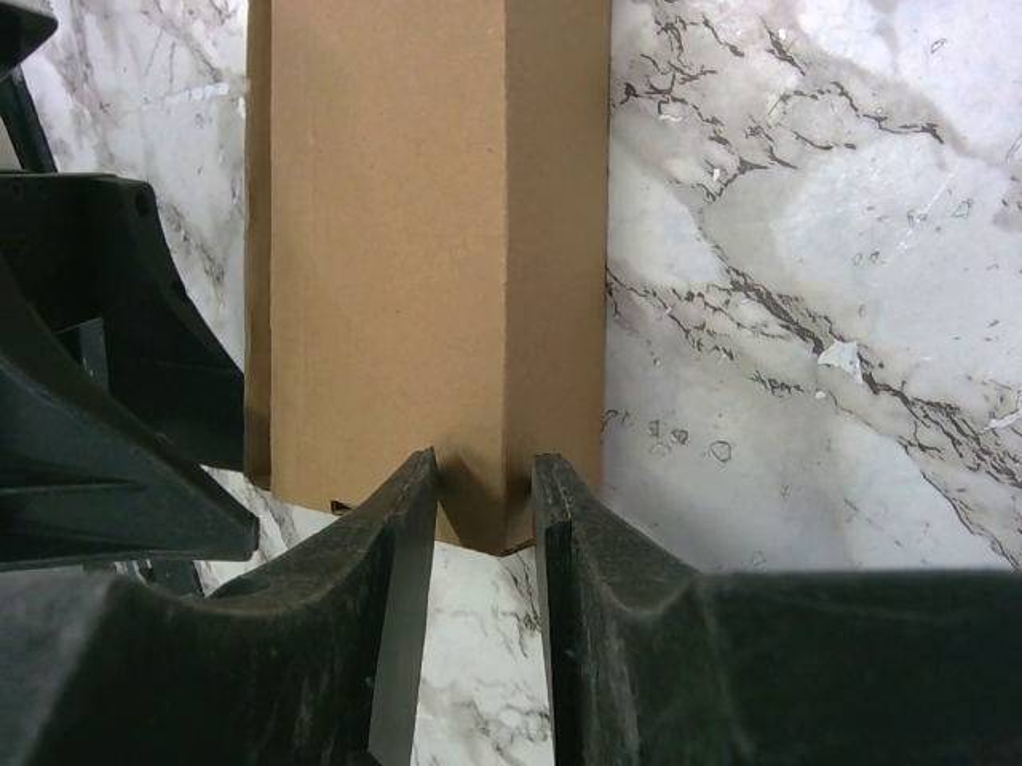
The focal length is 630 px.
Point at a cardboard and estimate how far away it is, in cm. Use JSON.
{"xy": [431, 264], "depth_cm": 15.3}
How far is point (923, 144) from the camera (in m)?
0.14
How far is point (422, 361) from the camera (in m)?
0.16
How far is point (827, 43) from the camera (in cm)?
14.7
